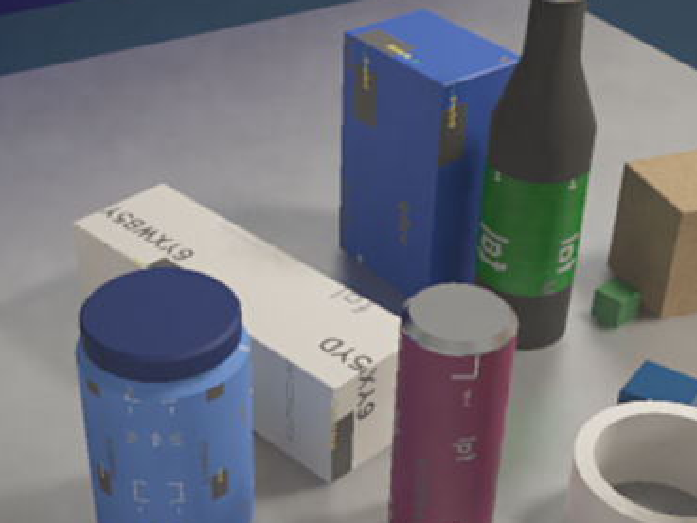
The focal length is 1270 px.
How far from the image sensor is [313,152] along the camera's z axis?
97.7cm

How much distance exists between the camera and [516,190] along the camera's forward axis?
71.6cm

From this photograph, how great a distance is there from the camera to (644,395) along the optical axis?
68.2 cm

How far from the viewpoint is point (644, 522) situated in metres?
0.58

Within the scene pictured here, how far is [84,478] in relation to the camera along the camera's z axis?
0.67 meters

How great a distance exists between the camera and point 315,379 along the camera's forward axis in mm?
640
